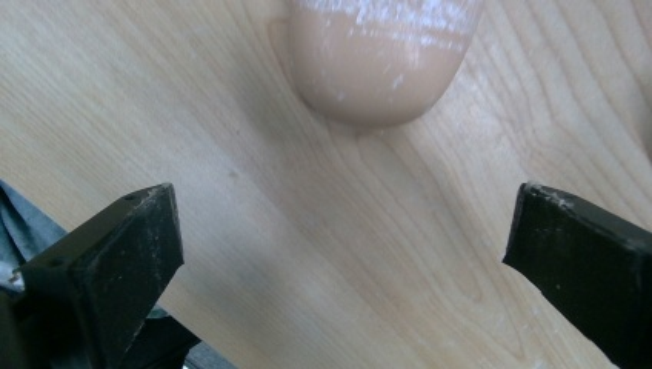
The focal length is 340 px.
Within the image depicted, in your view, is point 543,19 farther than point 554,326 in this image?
No

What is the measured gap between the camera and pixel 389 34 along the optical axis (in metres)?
0.09

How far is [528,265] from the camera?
0.278ft

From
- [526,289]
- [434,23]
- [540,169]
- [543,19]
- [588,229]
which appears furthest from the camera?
[526,289]

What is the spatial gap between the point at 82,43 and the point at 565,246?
0.529ft

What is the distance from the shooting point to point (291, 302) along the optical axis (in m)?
0.16

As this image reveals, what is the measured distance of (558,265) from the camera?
0.07 m

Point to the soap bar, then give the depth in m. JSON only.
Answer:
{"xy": [385, 62], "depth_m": 0.094}

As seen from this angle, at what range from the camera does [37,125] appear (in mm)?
131

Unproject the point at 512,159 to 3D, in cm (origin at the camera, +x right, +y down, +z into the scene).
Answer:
(7.6, -1.0, 13.5)

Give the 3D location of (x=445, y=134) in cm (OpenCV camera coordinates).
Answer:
(4.7, -2.0, 13.1)

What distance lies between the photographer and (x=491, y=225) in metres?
0.15

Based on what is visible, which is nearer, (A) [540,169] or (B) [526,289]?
(A) [540,169]

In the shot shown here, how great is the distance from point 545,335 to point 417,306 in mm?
70

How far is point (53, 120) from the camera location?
130 mm

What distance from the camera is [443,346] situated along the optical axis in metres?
0.17

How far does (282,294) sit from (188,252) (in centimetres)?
4.8
